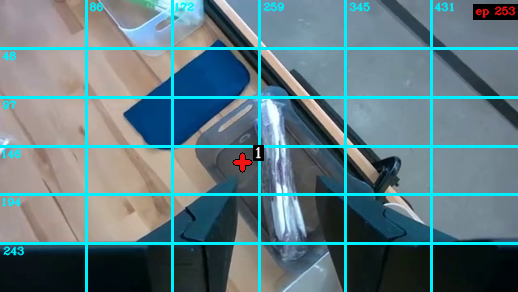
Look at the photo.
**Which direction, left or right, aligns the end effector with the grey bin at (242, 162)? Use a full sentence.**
For alignment with the grey bin at (242, 162), the direction of travel is left.

